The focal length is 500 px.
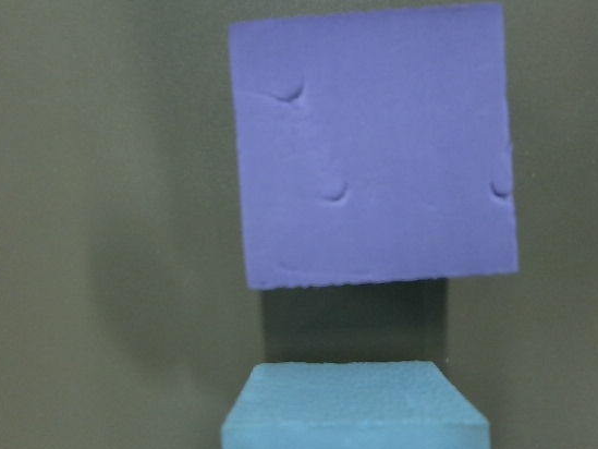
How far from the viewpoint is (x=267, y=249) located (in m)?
0.112

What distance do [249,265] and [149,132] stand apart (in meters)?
0.082

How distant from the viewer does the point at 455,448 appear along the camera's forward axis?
0.112 metres

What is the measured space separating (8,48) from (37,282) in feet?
0.266

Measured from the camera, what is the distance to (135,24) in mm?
168

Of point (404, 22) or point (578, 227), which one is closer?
point (404, 22)

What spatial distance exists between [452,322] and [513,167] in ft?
0.186

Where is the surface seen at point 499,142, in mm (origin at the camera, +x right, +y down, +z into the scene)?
(44, -18, 109)

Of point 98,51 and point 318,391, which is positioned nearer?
point 318,391

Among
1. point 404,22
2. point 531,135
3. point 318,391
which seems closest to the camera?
point 404,22

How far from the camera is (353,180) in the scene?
11.0 centimetres

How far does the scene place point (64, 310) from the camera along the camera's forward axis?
0.584 ft

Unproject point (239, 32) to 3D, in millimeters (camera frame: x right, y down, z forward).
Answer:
(-13, -42, 109)

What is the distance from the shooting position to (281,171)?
0.363ft

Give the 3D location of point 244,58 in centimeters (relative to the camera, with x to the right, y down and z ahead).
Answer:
(-1.2, -3.6, 10.9)

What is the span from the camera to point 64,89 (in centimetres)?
17.1

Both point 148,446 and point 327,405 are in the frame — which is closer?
point 327,405

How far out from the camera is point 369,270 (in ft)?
0.366

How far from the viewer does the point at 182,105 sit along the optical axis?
6.70 inches

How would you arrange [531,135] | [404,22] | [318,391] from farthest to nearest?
[531,135] > [318,391] > [404,22]

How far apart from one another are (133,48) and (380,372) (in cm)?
13.3

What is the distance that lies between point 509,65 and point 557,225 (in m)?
0.056
